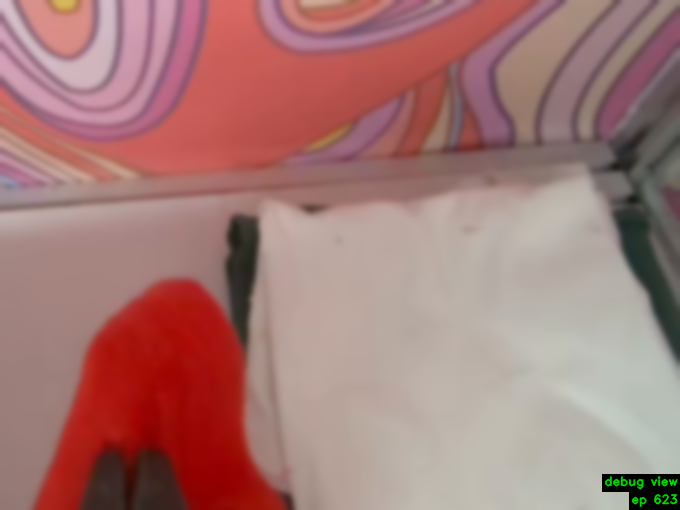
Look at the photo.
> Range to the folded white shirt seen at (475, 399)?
42.9 cm.
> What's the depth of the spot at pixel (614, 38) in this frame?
50.5 cm.
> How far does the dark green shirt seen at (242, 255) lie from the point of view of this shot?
43.4 cm.
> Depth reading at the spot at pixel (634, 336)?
43.4 cm.
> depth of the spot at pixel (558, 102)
55.8 cm.
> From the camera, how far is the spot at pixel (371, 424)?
41.3 cm.
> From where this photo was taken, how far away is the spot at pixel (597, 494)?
40.8 cm.
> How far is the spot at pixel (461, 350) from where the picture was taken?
43.9 cm.
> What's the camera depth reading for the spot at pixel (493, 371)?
43.2 cm.
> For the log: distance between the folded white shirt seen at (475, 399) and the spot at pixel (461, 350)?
2.8 cm.
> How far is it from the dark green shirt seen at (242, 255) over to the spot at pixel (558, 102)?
29.5 cm.
